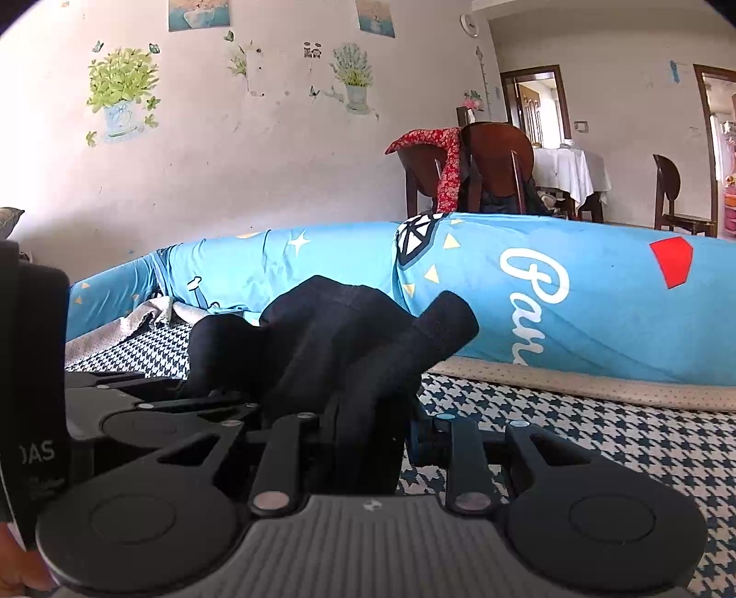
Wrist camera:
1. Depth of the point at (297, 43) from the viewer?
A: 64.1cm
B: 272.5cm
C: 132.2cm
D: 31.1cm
C
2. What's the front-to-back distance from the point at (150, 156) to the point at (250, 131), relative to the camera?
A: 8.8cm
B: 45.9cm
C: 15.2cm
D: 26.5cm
D
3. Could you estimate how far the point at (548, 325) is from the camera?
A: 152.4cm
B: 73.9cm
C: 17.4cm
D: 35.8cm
D
